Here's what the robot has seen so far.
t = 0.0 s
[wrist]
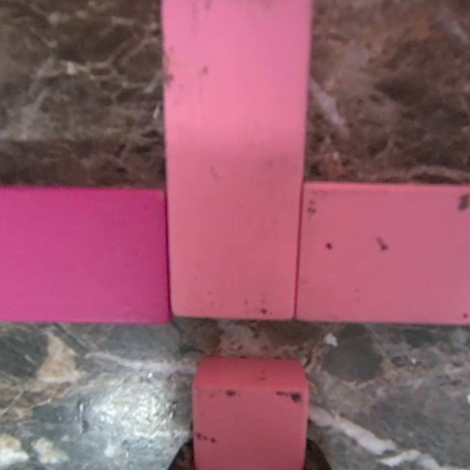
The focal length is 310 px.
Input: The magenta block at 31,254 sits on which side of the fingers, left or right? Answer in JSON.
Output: {"estimate": "left"}
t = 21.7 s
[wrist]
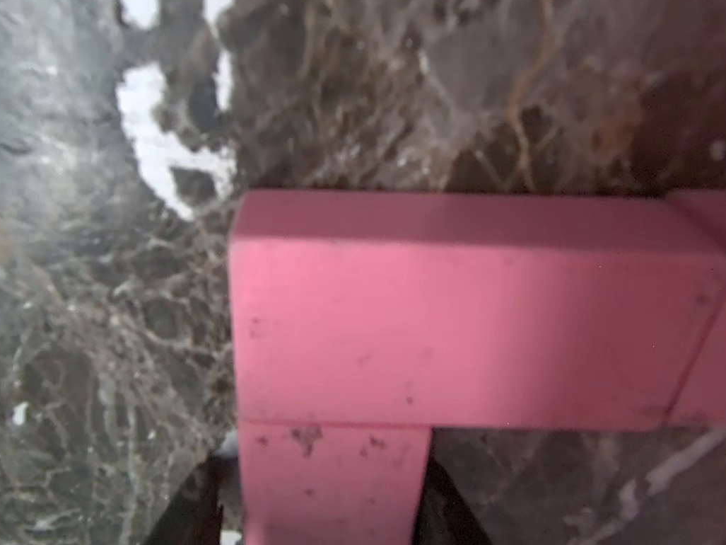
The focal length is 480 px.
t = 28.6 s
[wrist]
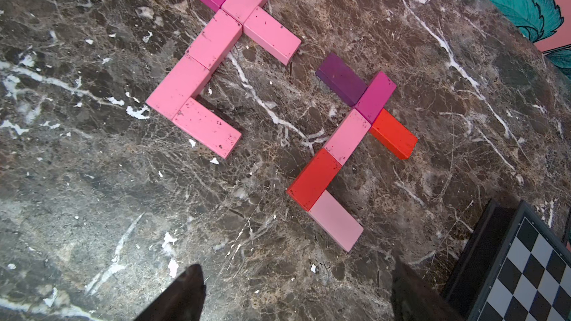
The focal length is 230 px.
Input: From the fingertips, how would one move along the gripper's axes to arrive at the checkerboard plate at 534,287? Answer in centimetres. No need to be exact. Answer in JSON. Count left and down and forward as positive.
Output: {"left_cm": -28, "down_cm": 17, "forward_cm": 11}
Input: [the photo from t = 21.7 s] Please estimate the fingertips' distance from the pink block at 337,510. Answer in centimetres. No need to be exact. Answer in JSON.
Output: {"estimate_cm": 2}
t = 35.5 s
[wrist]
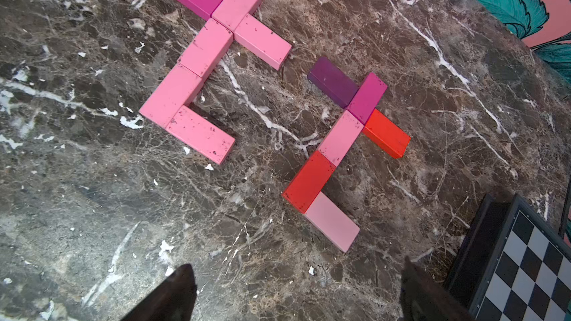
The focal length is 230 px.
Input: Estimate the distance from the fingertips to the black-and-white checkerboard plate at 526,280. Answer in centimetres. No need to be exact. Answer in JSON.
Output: {"estimate_cm": 34}
